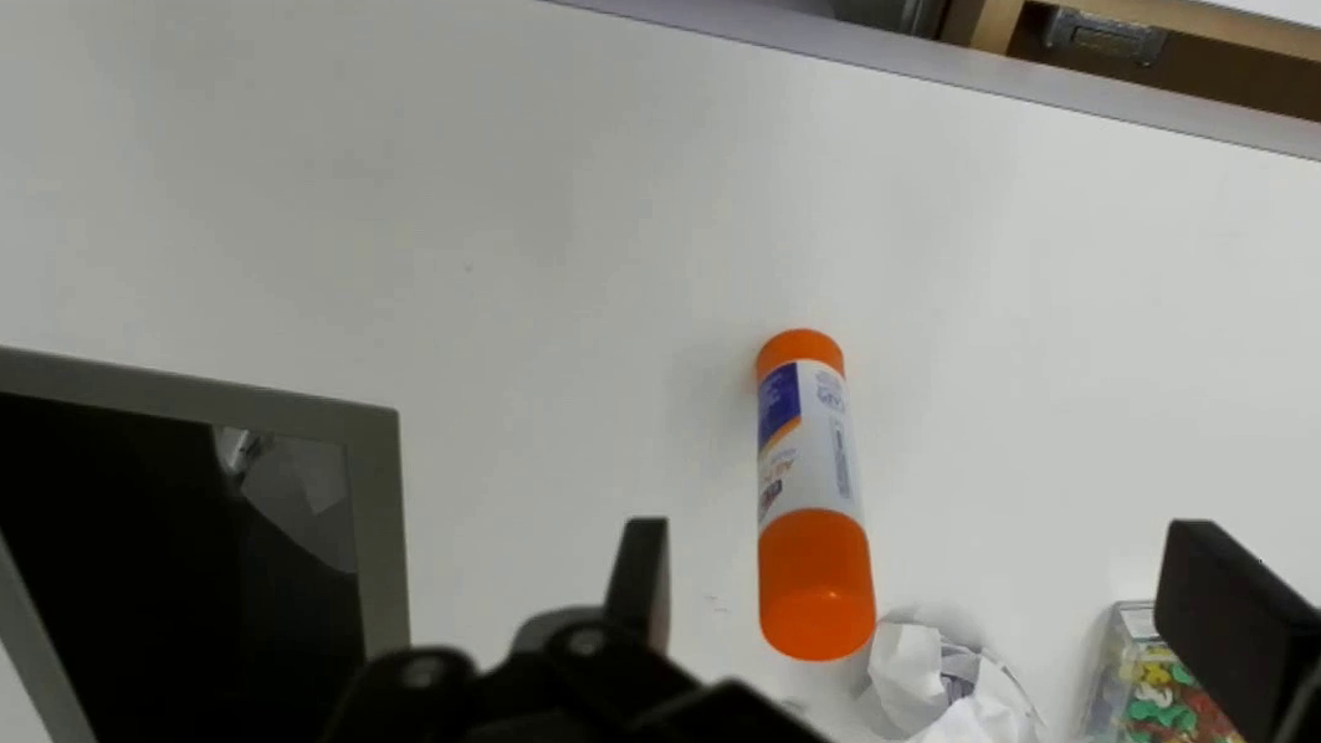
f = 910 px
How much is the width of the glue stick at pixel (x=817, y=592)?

2.5 cm, roughly.

